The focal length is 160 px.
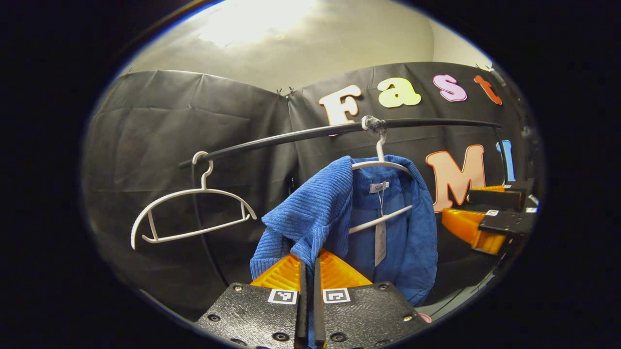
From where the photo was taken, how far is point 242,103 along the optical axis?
695 mm

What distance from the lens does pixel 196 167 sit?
0.928 feet

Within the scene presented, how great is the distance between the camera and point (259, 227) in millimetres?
676

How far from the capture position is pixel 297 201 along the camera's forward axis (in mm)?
134

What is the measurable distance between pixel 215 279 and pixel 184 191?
1.798 feet

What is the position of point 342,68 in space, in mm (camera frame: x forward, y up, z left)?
(826, 878, -231)

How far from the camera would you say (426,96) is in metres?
0.521

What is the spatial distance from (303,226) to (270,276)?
57 mm

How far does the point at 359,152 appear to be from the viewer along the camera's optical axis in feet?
2.371

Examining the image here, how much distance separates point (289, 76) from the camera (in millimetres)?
986

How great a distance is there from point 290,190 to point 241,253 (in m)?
0.464

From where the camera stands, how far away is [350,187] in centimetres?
15.9

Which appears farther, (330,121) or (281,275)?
(330,121)

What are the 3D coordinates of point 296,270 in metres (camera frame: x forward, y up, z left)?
(0.096, -0.079, 0.010)

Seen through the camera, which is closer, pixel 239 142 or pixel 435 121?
pixel 435 121

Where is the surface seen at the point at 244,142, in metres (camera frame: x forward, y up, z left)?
(0.682, 0.189, 0.318)

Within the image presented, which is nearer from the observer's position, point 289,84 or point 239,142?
point 239,142

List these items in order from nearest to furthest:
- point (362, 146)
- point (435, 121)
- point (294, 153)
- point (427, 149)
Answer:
point (435, 121) → point (427, 149) → point (362, 146) → point (294, 153)

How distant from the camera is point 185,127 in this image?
0.454m

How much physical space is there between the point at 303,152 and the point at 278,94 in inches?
21.10

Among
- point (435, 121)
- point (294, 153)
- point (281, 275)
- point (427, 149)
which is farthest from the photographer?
point (294, 153)

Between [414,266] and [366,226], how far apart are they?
159 millimetres

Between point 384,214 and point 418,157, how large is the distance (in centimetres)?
53.5
